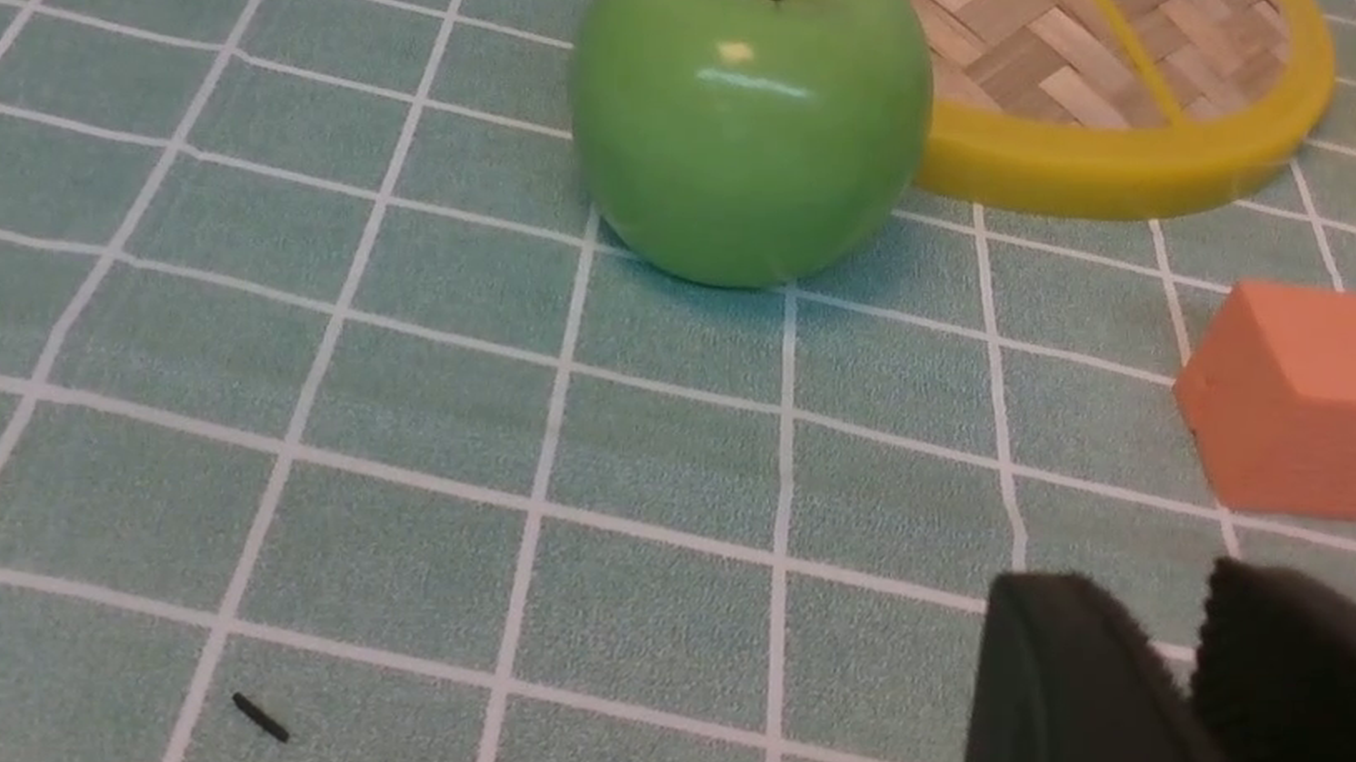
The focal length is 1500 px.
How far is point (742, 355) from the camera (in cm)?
32.5
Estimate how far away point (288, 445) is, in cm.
28.1
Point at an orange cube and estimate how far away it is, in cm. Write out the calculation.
Position in the image: (1308, 400)
Opposite edges: (1298, 515), (1327, 287)
Apparent size = √((1327 - 1298)² + (515 - 287)²) = 230 px
Physical size ≈ 4.9 cm
Depth = focal length · physical size / apparent size = 1500 · 4.9 / 230 = 32.0 cm
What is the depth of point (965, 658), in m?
0.280
